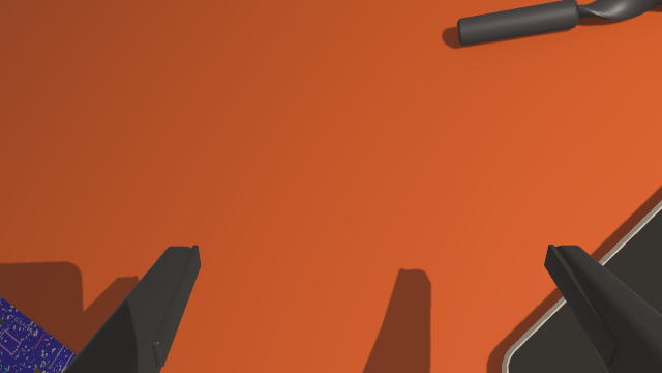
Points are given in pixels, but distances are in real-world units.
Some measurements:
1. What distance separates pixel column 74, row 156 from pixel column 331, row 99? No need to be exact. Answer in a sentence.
It comes to 6 inches.
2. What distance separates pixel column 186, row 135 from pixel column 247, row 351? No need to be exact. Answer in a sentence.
It comes to 4 inches.
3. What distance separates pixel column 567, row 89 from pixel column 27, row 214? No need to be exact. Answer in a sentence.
It comes to 10 inches.
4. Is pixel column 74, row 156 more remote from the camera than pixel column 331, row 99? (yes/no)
yes
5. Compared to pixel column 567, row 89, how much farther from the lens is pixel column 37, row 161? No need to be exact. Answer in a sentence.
Pixel column 37, row 161 sits 3 inches further back.
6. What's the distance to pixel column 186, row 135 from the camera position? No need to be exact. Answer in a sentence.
The camera is 10 inches from pixel column 186, row 135.
